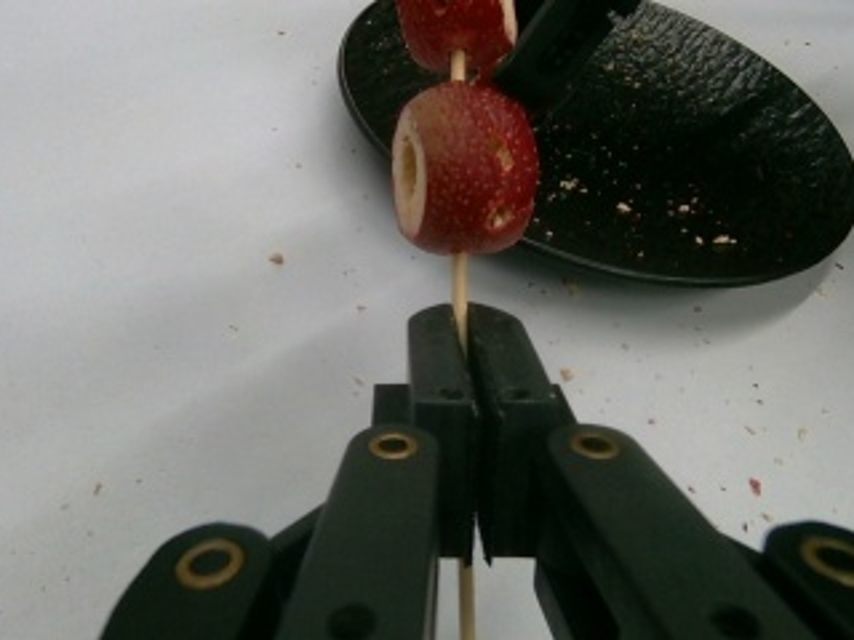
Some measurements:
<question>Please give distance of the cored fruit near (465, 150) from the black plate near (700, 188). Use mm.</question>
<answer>about 181 mm</answer>
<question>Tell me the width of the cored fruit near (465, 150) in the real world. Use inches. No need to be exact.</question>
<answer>about 1 in</answer>
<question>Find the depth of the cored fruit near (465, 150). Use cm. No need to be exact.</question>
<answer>about 8 cm</answer>
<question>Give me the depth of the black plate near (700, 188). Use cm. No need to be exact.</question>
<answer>about 22 cm</answer>
